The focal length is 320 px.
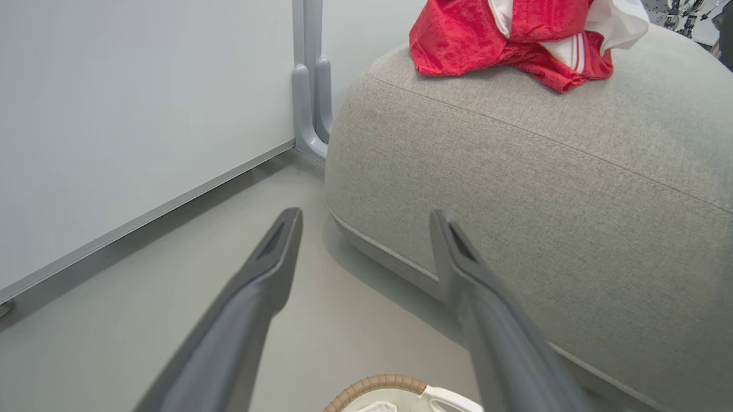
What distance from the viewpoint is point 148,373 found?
0.392m

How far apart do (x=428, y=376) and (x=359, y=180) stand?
28.6 cm

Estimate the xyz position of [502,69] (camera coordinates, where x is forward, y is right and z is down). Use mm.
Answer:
(350, 151, -153)

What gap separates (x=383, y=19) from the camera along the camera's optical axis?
77.8 centimetres

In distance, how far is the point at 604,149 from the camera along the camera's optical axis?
28.5cm

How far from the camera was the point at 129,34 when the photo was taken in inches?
14.39

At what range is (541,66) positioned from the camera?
33.8 cm

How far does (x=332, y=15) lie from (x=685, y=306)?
69.8 cm

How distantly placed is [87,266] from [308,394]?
1.379 ft

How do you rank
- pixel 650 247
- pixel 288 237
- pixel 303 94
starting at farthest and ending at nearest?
pixel 303 94 > pixel 650 247 > pixel 288 237

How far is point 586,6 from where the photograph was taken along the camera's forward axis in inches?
12.32

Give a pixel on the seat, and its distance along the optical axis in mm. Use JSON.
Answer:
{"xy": [558, 192], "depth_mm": 294}

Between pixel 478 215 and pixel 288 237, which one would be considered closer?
pixel 288 237

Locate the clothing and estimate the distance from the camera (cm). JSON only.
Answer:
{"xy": [459, 43], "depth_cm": 33.7}

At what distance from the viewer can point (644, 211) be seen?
0.270 meters

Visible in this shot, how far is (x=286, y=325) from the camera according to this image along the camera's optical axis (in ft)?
1.530

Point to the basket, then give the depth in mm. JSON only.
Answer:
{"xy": [369, 388], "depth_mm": 284}

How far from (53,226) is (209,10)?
0.366 meters

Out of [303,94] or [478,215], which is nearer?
[478,215]

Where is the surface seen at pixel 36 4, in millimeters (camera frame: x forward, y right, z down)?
(284, -334, -204)
